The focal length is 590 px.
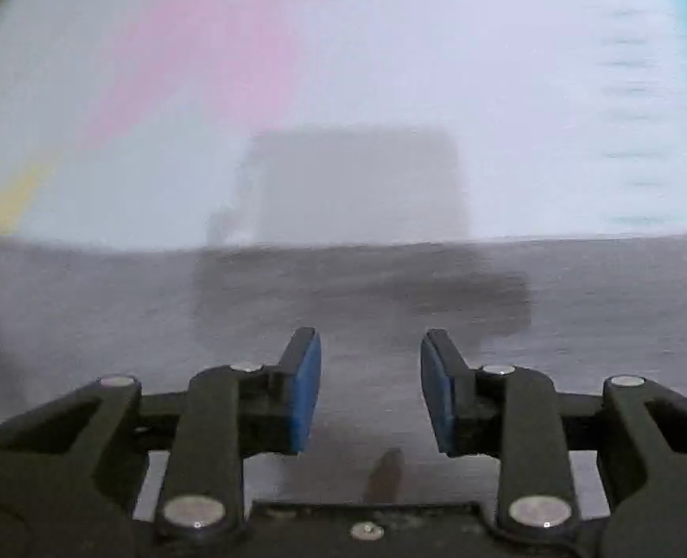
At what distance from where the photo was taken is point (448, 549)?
0.055 metres

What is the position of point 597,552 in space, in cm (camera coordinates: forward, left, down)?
(5.1, -2.5, 2.8)

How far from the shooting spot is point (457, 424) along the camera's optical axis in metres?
0.096

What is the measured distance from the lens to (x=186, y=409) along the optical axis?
3.30 inches

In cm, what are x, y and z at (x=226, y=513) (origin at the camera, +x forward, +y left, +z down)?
(5.9, 1.2, 2.5)

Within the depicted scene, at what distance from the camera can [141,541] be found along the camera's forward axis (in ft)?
0.182

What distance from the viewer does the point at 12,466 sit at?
0.201ft

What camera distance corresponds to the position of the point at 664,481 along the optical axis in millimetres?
59

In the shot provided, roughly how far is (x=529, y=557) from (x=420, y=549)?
0.011 m

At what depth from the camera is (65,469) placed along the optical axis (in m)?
0.063

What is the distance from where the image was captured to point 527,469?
6.6 centimetres

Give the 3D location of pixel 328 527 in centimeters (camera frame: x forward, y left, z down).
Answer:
(5.9, 0.2, 2.7)

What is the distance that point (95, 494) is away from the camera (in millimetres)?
60
